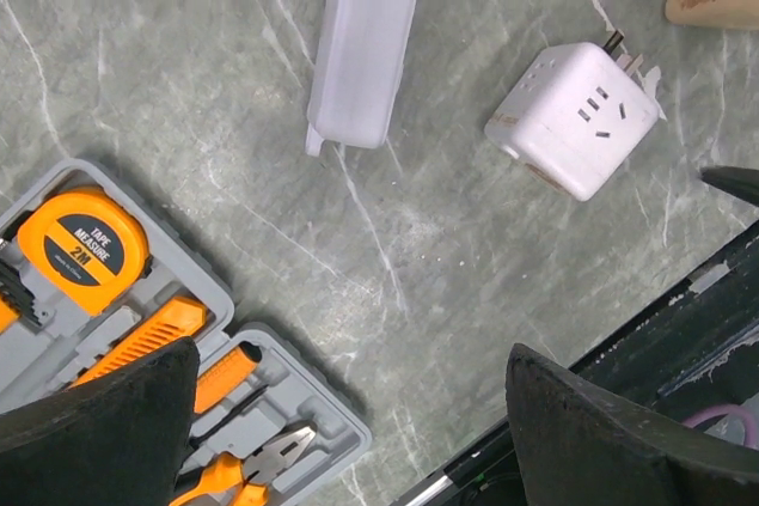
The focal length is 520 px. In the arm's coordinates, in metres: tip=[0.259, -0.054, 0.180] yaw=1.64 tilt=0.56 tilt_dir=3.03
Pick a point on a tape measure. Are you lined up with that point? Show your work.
Tape measure: at (84, 242)
Spot straight below the gripper: (332, 224)
Offset right in the picture ≈ -0.132 m
Offset up in the picture ≈ -0.002 m
Picture right, in the arm's axes = (cos(yaw), sin(yaw)) = (cos(1.64), sin(1.64)) = (-0.069, 0.998)
Picture up, in the arm's axes = (-sin(yaw), cos(yaw)) = (-0.998, -0.069)
Move = offset right × picture right + offset up × picture up = -0.132 × (-0.069, 0.998) + (-0.002) × (-0.998, -0.069) = (0.011, -0.132) m
Goal = tip + move = (0.259, -0.054) + (0.011, -0.132) = (0.270, -0.186) m
Length of the move = √(0.011² + (-0.132)²) = 0.132 m
Lined up (within 0.02 m)? 0.132 ≥ 0.02, so no
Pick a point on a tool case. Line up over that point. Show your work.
Tool case: at (37, 355)
Spot straight below the gripper: (332, 224)
Offset right in the picture ≈ -0.176 m
Offset up in the picture ≈ -0.073 m
Picture right, in the arm's axes = (cos(yaw), sin(yaw)) = (cos(1.64), sin(1.64)) = (-0.069, 0.998)
Picture up, in the arm's axes = (-sin(yaw), cos(yaw)) = (-0.998, -0.069)
Move = offset right × picture right + offset up × picture up = -0.176 × (-0.069, 0.998) + (-0.073) × (-0.998, -0.069) = (0.085, -0.171) m
Goal = tip + move = (0.259, -0.054) + (0.085, -0.171) = (0.344, -0.225) m
Length of the move = √(0.085² + (-0.171)²) = 0.191 m
Lined up to begin with (within 0.02 m)? 0.191 ≥ 0.02, so no
